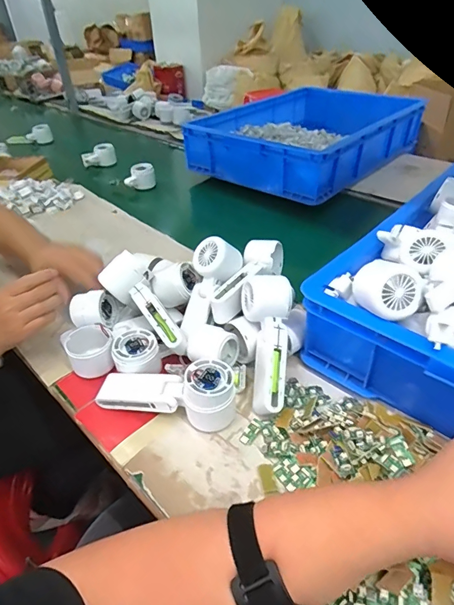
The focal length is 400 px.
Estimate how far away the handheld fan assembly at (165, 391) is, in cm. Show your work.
Edge pixels: (107, 376), (235, 406)
True span ≈ 15.4 cm
Span in the image = sqrt((235 - 107)^2 + (406 - 376)^2) = 131 px
Distance from the camera = focal length * true span / span in the image = 400 * 15.4 / 131 = 47.0 cm
